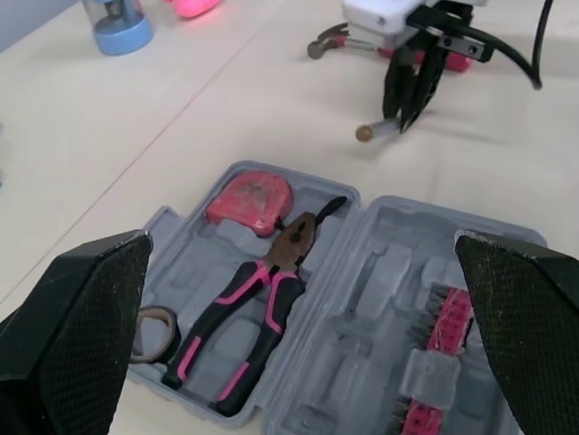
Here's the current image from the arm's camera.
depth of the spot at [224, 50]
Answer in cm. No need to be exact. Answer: Approximately 57 cm
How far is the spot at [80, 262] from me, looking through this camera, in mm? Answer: Approximately 70 mm
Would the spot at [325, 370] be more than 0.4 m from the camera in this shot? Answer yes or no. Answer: No
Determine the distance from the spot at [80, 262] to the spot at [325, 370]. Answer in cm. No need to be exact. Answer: Approximately 22 cm
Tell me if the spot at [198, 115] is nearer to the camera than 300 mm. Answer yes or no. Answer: No
